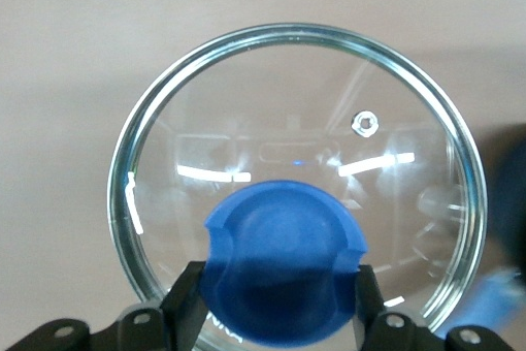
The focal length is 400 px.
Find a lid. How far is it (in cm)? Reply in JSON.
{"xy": [296, 198], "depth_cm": 14.0}
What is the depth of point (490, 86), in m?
0.360
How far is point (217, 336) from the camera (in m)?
0.196
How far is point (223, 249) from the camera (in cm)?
13.6
